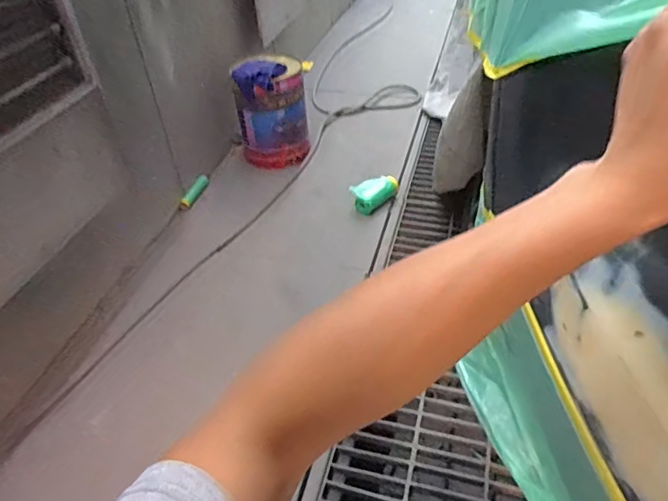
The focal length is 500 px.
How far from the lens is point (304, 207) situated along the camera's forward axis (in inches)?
68.15

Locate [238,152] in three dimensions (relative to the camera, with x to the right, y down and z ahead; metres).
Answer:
(-0.346, -0.355, 1.807)

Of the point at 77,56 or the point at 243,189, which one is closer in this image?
the point at 77,56

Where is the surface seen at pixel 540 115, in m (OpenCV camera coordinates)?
(0.274, -0.179, 0.661)

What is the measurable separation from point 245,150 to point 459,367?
113.7 centimetres

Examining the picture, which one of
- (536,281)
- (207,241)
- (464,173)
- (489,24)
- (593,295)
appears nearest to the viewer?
(536,281)

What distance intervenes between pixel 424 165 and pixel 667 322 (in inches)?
61.27

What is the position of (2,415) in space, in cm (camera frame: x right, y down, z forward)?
(-70.8, 35.2, 106.6)

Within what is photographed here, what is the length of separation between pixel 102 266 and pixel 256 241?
0.479m

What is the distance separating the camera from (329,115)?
2.003 m

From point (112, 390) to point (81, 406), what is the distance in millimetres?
81

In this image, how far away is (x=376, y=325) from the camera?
0.940 feet

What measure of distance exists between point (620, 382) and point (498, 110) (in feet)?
1.408

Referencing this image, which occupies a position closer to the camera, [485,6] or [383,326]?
[383,326]

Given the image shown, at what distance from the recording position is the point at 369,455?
3.565 feet

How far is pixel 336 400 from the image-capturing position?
28.0 cm

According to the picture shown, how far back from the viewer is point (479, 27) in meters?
0.876

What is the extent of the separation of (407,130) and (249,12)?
727 mm

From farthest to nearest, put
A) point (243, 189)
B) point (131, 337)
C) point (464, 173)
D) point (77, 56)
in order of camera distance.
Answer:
point (243, 189)
point (131, 337)
point (464, 173)
point (77, 56)

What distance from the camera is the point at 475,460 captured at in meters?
1.032

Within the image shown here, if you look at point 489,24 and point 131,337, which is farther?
point 131,337

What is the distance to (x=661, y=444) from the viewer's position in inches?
14.53

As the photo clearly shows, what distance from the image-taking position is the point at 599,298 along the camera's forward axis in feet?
1.449
